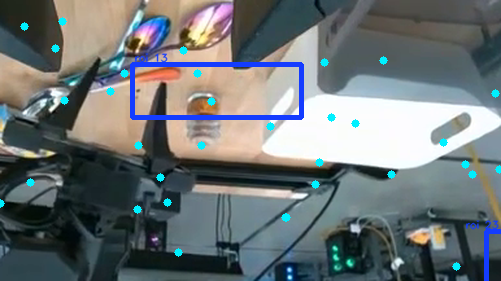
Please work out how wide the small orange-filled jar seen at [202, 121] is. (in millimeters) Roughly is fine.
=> That'd be about 38mm.
